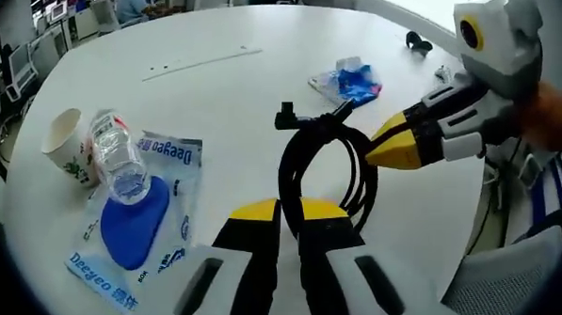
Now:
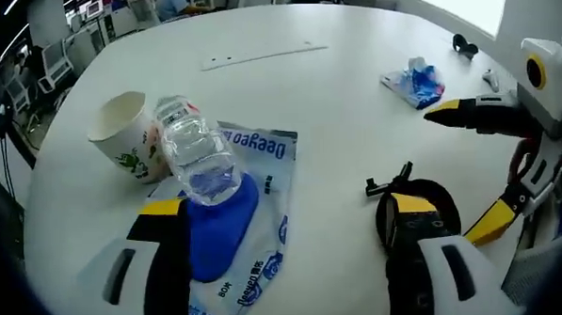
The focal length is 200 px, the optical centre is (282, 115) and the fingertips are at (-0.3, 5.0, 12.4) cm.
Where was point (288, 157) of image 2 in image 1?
[194, 163]
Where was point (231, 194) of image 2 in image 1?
[143, 195]
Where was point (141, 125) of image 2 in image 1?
[78, 138]
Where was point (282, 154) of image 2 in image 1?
[189, 160]
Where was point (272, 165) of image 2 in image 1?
[181, 169]
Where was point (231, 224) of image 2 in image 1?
[146, 221]
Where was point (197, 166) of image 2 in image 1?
[119, 171]
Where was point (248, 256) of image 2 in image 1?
[160, 249]
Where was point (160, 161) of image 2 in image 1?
[95, 167]
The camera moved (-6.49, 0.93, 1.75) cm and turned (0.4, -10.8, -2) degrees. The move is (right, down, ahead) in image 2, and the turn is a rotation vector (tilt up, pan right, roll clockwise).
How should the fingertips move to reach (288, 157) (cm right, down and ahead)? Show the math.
In image 1: (194, 163)
Lens distortion: too large to triangulate
Estimated depth ≈ 19.5 cm
Right of the camera = (x - centre x) · depth / focal length = (288 - 282) · 19.5 / 200 = 0.6 cm
Down from the camera = (y - centre y) · depth / focal length = (157 - 115) · 19.5 / 200 = 4.1 cm
From the fingertips = (right, down, depth) - fingertips = (0.6, 4.1, 19.5) - (-0.3, 5.0, 12.4) = (0.9, -0.9, 7.1) cm
Between the fingers? no
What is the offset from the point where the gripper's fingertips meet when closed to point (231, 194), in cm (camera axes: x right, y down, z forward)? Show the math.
In image 1: (143, 195)
Lens distortion: too large to triangulate
Estimated depth ≈ 15.3 cm
Right of the camera ≈ -4.2 cm
Down from the camera ≈ 6.5 cm
From the fingertips = (right, down, depth) - fingertips = (-4.2, 6.5, 15.3) - (-0.3, 5.0, 12.4) = (-3.9, 1.5, 2.9) cm
Between the fingers? no
